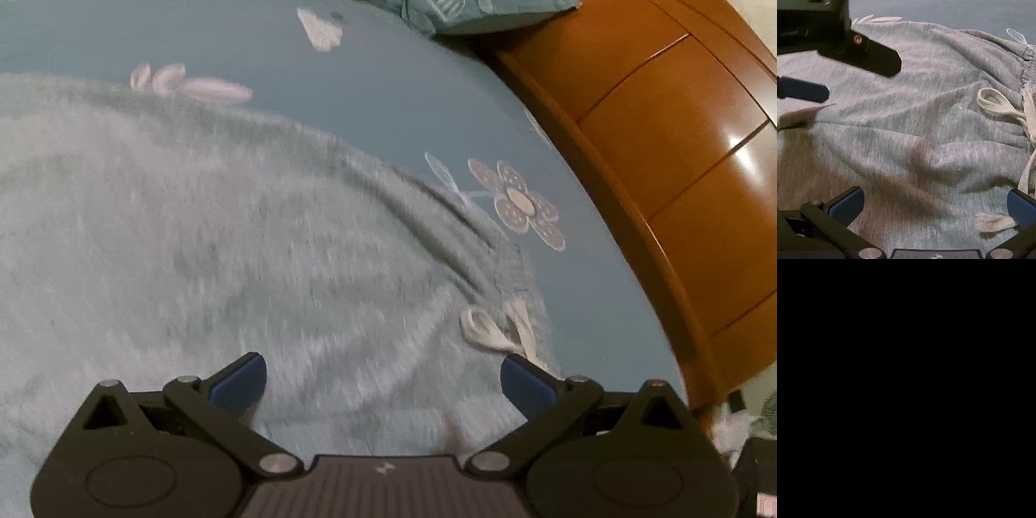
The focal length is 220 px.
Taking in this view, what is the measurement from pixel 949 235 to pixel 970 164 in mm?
51

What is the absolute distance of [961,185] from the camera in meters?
0.150

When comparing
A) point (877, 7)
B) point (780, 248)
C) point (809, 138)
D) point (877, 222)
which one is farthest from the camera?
point (877, 7)

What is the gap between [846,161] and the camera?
0.603 ft

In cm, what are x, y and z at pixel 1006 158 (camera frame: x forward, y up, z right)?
(14.4, -2.1, 7.0)

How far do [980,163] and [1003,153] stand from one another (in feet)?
0.062

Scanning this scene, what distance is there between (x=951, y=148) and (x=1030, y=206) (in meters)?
0.084

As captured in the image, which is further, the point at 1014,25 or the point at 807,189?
the point at 1014,25

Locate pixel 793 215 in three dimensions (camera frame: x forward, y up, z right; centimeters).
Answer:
(8.0, -3.5, -4.9)

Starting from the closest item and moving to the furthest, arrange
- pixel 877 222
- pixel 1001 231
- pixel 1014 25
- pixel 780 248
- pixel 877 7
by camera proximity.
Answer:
pixel 780 248, pixel 1001 231, pixel 877 222, pixel 1014 25, pixel 877 7

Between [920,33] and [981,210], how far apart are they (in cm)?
25.7

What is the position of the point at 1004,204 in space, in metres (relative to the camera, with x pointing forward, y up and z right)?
(0.134, -0.051, 0.065)

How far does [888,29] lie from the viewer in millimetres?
326

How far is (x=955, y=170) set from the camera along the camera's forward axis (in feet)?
0.502

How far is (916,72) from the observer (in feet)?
0.780

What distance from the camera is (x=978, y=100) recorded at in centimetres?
19.2

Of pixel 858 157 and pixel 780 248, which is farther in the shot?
pixel 858 157

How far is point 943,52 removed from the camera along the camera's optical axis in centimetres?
26.5

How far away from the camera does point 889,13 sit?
401 millimetres

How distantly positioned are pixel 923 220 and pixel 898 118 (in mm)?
88

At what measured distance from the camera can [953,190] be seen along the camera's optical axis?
0.150m

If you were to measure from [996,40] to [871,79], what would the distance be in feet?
0.525

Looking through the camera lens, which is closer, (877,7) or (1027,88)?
(1027,88)
